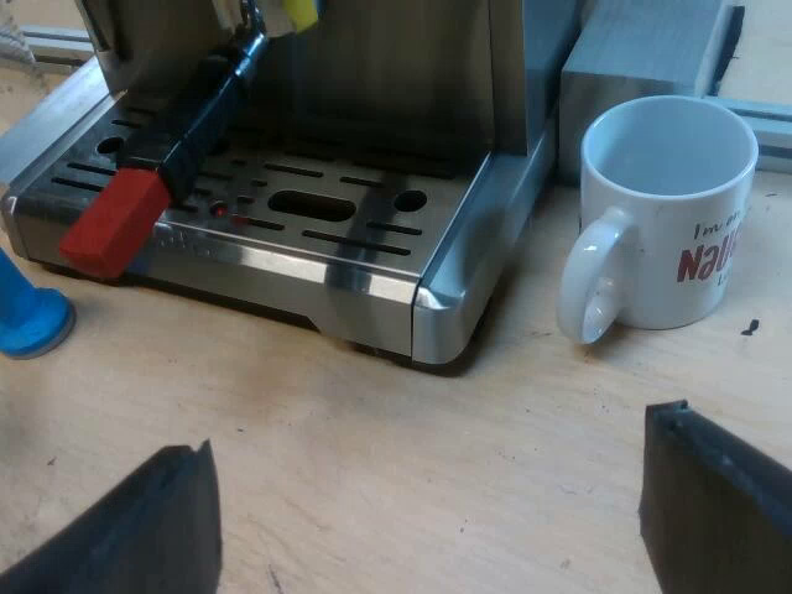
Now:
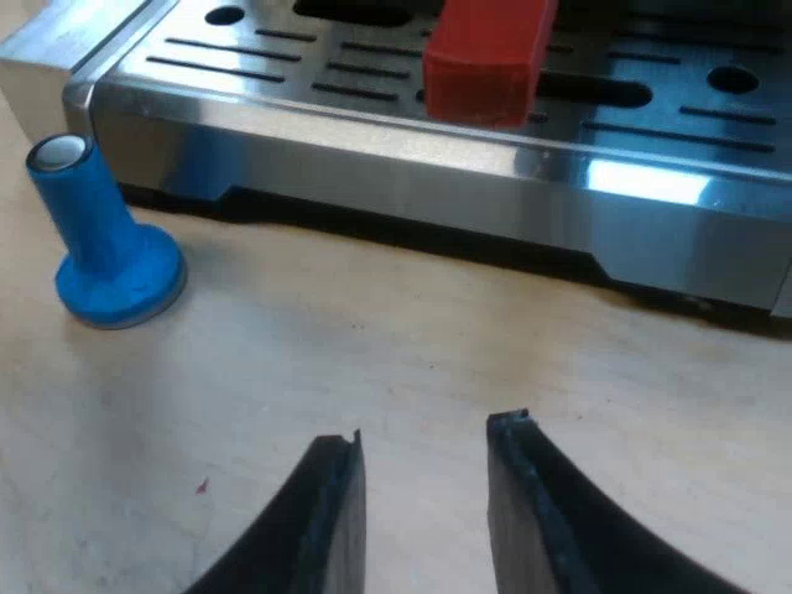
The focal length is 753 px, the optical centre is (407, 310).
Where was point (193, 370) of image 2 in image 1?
[64, 389]
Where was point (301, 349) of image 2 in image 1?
[133, 376]
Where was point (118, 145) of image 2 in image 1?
[33, 236]
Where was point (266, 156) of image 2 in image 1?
hidden
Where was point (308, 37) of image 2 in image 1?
hidden
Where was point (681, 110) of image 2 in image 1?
[367, 224]
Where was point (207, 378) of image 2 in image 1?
[71, 394]
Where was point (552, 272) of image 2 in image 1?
[307, 325]
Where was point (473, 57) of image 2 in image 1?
[87, 249]
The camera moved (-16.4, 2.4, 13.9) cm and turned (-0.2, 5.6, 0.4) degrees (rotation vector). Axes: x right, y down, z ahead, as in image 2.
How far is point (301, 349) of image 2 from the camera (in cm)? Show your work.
In image 1: (133, 376)
Lens distortion: small
Without the rotation = (133, 376) rotated by (0.2, -5.6, -0.4) degrees = (47, 378)
Parallax in x = 47 - 301 = -254 px
Pixels from centre = 47 - 407 = -360 px
Depth = (focal length · move right - pixels from centre · move ahead) / parallax = (753 · (-16.4) - (-360) · 13.9) / (-254) = (-12349.2 - (-5004)) / (-254) = -7345.2 / (-254) = 28.9 cm
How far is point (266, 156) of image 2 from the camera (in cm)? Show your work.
In image 1: hidden, so can't triangulate
Estimated depth ≈ 30.5 cm
